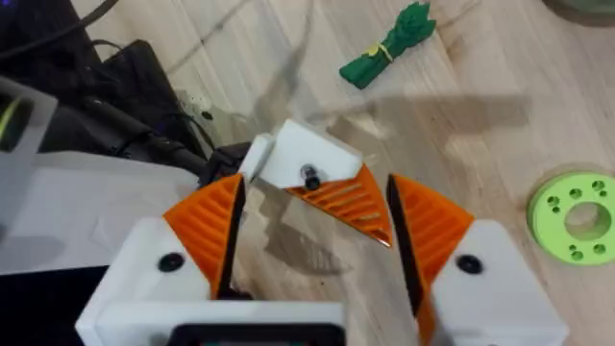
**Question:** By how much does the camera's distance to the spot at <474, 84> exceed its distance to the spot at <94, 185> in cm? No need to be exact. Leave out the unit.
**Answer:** 19

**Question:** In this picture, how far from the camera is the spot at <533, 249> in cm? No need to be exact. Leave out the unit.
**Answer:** 36

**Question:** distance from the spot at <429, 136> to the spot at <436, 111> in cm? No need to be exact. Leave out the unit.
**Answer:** 3

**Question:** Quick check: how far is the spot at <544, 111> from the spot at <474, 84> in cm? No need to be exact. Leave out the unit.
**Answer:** 7

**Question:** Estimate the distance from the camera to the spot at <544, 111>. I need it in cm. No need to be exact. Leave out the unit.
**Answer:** 33

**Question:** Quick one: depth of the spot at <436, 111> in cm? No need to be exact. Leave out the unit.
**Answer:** 36

